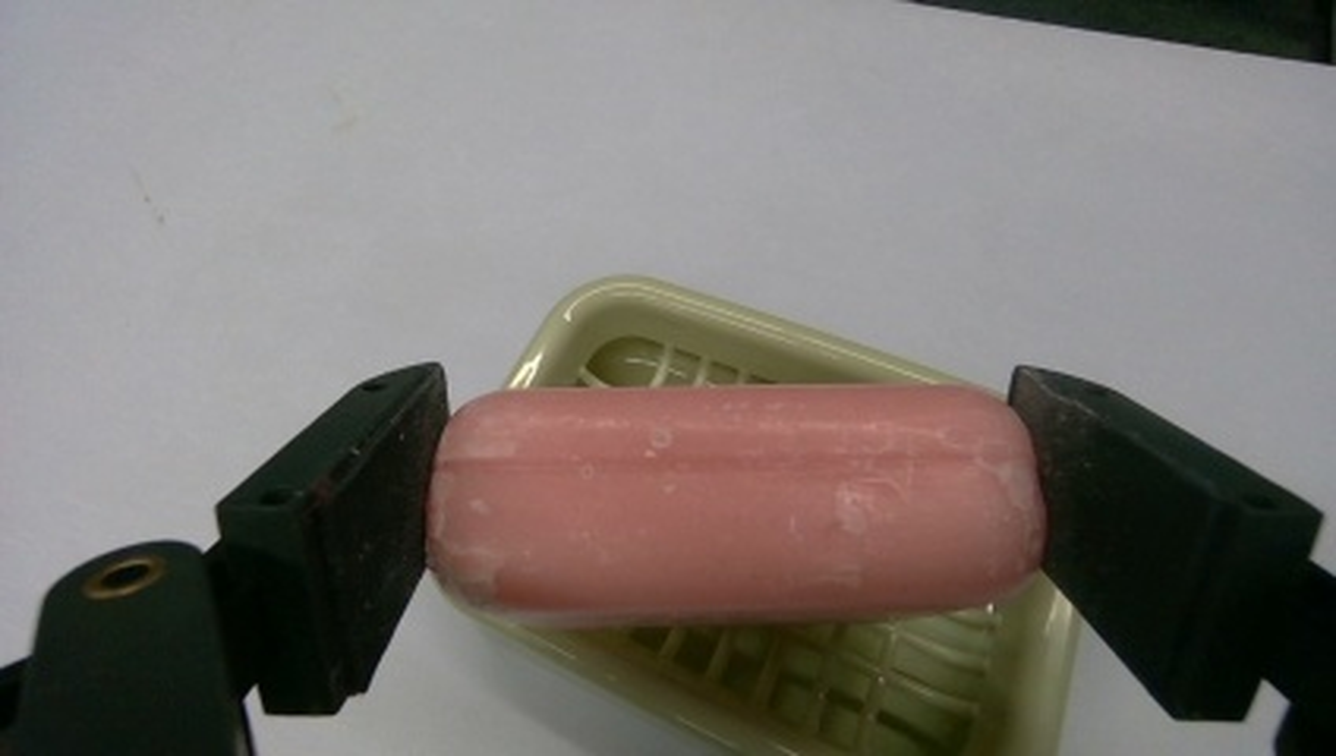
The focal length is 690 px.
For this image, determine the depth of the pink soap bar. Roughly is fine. Its depth is about 3 inches.
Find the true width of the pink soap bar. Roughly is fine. I'd say 1 inch.
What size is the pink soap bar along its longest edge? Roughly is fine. around 3 inches
